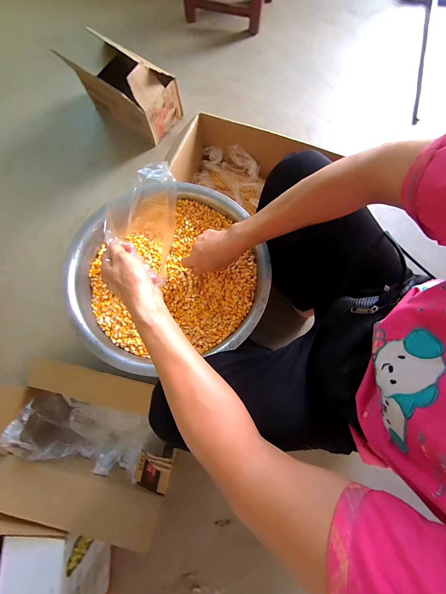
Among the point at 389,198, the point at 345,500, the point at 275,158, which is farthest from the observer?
the point at 275,158

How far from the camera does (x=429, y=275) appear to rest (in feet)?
1.445

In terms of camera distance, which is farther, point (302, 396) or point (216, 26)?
point (216, 26)

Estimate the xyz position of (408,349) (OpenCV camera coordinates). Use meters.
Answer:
(0.207, 0.059, 0.244)

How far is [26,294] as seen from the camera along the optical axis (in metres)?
0.799

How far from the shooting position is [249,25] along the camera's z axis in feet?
3.367

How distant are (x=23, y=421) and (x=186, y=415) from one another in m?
0.515

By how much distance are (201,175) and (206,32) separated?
0.888 m

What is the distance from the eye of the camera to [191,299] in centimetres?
50.1

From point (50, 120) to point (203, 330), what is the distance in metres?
1.234

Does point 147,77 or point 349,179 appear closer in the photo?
point 349,179

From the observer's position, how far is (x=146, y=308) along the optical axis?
0.891 feet

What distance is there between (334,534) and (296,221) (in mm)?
345

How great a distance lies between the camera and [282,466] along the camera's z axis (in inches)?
8.36

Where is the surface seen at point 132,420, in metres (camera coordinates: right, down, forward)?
(-0.232, 0.315, 0.559)

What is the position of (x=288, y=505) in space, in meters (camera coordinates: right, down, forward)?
(0.054, 0.174, 0.183)

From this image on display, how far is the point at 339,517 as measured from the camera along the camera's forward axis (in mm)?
163

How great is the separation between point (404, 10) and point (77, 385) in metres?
2.007

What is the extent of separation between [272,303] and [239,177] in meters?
0.442

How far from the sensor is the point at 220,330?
0.452 m

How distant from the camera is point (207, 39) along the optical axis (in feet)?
3.510

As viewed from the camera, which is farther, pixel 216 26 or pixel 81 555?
pixel 216 26

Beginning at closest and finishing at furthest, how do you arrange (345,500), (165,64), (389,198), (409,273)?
(345,500)
(389,198)
(409,273)
(165,64)
